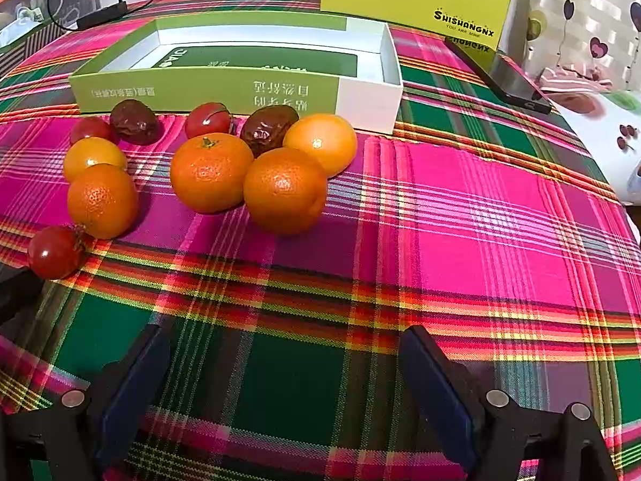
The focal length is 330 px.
Input: From the camera's view, to catch the orange seen at (284, 185) before it topples sideways into the phone seen at (505, 81), put the support on its right or left side?
Output: right
Input: Suppose a caption reads 'the phone seen at (505, 81) appears on the right side of the orange seen at (284, 185)'. Is the caption correct?
Output: yes
Input: In top-left-origin pixel coordinates, is the y of the orange seen at (284, 185) minus the y of the phone seen at (505, 81) positive or negative?
Output: positive
